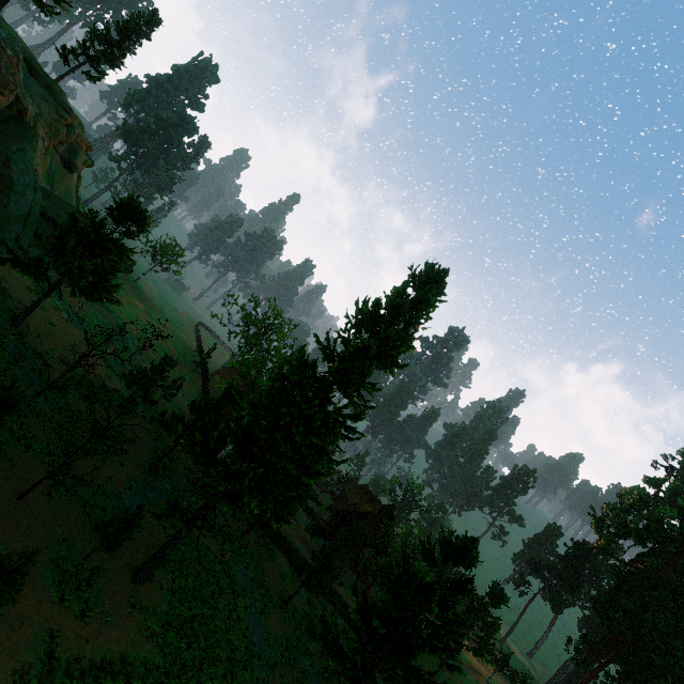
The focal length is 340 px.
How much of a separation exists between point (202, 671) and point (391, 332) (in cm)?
2024

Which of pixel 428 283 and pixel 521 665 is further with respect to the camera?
pixel 521 665

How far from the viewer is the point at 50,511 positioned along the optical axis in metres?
17.7

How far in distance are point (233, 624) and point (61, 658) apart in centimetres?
1010

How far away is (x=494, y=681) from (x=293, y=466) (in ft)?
196

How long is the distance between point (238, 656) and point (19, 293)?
95.5 feet

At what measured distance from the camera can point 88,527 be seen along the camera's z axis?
18.9 meters

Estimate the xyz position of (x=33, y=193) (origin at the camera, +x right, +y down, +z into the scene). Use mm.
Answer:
(-25709, -12342, 28516)

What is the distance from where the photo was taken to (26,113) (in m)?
29.0

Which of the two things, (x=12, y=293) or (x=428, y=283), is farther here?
(x=12, y=293)

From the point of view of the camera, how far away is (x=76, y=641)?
1456cm

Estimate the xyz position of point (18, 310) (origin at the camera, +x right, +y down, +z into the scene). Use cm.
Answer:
(-2278, -222, 2409)

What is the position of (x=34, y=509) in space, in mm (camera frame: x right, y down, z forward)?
(-15330, 8345, 17062)

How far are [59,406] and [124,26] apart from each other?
48034 mm

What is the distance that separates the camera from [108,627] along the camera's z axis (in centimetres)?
1603

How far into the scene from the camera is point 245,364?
95.8 ft

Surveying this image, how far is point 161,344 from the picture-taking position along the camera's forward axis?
4919cm

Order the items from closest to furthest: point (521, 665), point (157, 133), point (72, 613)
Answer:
point (72, 613)
point (521, 665)
point (157, 133)

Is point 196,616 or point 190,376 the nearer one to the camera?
point 196,616

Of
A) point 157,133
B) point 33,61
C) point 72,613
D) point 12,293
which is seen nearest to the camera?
point 72,613

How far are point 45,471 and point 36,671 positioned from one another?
31.0 ft

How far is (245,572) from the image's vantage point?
1003 inches

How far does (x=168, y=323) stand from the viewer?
200 feet
